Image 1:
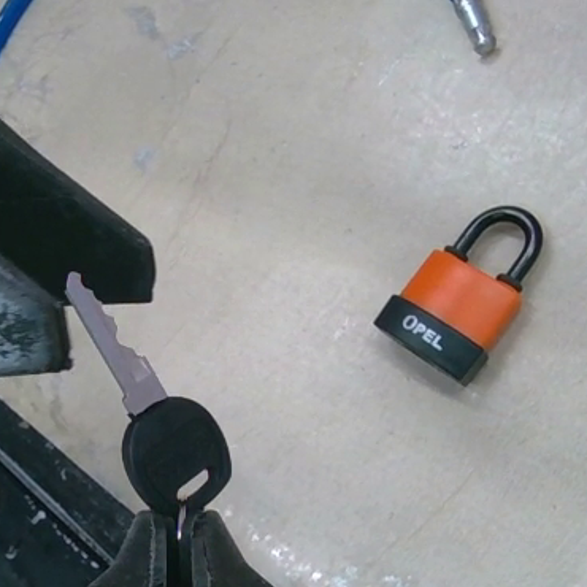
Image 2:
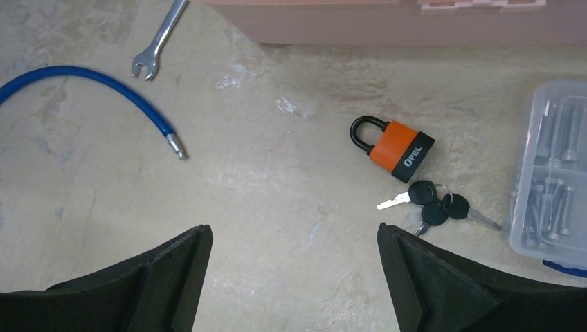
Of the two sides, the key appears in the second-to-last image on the left.
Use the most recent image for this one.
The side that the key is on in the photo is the right.
